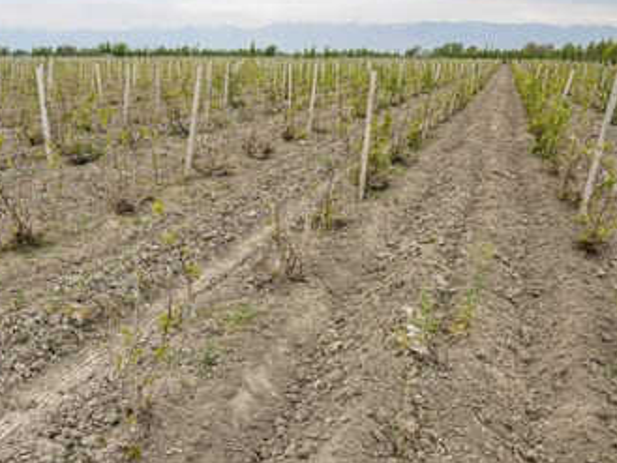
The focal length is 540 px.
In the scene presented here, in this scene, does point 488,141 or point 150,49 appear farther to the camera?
point 150,49

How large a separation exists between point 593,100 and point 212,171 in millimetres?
15335

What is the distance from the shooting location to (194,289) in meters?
4.59

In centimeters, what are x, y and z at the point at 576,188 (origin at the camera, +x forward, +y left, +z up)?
(738, -321, 54)

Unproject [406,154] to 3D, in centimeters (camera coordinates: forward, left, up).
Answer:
(901, -147, 123)

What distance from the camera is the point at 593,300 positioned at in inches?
188

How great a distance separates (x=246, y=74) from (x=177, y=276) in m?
14.2

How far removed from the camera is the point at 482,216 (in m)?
6.53

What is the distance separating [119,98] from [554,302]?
13344 mm

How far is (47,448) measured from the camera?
267cm

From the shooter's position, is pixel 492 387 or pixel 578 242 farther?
pixel 578 242

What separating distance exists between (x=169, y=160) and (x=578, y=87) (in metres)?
18.8

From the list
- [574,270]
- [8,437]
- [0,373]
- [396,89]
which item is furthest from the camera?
[396,89]

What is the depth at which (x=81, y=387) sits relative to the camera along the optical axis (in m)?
3.21

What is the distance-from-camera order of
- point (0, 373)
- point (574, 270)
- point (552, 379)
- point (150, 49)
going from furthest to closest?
point (150, 49)
point (574, 270)
point (552, 379)
point (0, 373)

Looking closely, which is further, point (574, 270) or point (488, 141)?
point (488, 141)

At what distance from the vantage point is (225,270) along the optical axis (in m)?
4.94

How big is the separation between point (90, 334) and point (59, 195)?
315 cm

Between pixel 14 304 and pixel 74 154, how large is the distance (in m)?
4.50

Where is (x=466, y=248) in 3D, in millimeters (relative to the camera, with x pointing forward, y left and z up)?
(5578, -1461, -159)

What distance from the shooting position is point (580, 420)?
347 cm

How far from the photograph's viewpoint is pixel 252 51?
4937 centimetres

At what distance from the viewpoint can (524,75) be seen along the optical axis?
75.0ft
